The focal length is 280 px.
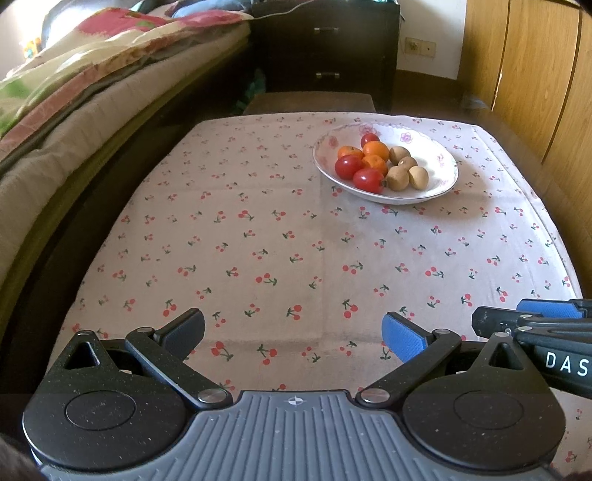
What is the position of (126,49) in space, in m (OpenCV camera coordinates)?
(-0.279, -0.331, 0.302)

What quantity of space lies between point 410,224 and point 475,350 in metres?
0.219

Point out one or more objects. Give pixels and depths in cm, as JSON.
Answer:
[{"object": "cherry-print cloth", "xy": [278, 241], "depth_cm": 27.6}, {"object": "bed", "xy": [77, 113], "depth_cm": 23.3}, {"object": "dark dresser", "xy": [326, 48], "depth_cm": 85.0}]

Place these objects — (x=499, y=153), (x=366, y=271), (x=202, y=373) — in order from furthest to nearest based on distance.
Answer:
1. (x=499, y=153)
2. (x=366, y=271)
3. (x=202, y=373)

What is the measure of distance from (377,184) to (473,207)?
5.41 inches

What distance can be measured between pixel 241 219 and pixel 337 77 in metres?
0.944

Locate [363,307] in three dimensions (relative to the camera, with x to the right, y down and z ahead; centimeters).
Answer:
(5.8, 4.8, 22.4)

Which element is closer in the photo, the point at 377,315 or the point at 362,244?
the point at 377,315

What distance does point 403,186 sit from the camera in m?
0.291

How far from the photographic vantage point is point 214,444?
0.044 metres

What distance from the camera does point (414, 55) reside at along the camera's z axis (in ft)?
3.563

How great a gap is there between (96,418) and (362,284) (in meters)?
0.223

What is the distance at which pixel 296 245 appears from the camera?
27.1 centimetres

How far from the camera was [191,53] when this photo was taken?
0.458 metres

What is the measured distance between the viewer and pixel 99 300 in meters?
0.231

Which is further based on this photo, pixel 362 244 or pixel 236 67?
pixel 236 67

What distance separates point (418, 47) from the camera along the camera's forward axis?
1046 mm

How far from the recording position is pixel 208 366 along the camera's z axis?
0.197m
